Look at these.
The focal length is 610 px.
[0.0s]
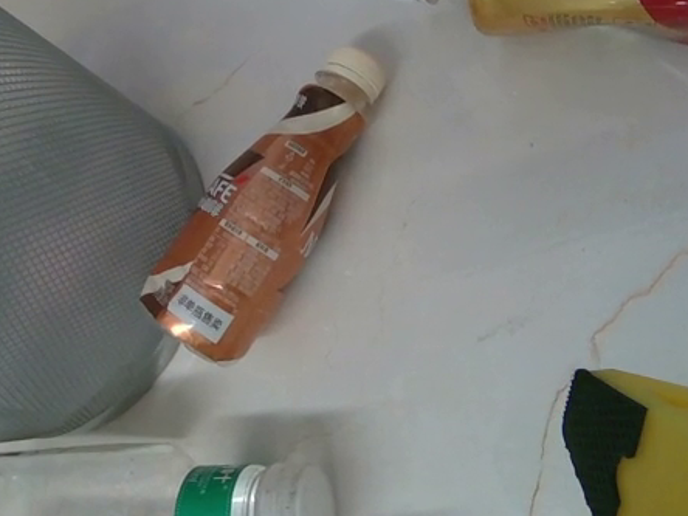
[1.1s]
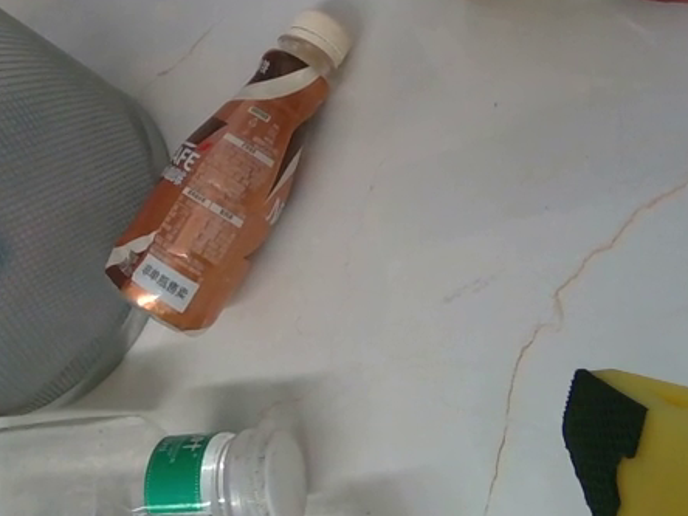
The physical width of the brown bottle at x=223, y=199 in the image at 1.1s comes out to 5.3 cm.
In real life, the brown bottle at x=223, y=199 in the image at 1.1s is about 16.3 cm long.
